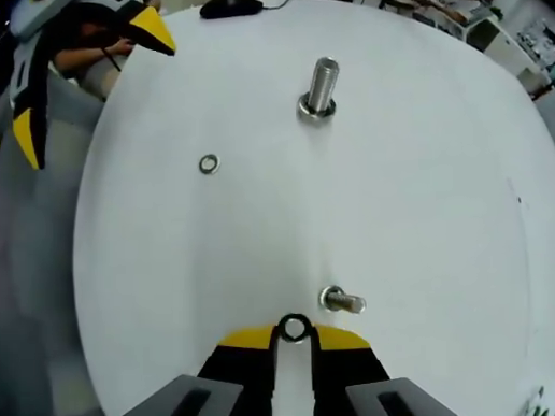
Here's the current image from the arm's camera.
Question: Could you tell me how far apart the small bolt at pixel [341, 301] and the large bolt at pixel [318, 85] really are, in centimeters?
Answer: Estimated: 16 cm.

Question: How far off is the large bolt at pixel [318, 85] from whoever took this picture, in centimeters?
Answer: Roughly 16 cm.

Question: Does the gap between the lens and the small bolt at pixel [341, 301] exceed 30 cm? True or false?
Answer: false

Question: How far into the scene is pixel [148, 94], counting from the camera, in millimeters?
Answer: Roughly 221 mm.

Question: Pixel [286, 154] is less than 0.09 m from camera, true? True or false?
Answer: false

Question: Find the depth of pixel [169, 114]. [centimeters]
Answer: Approximately 21 cm.

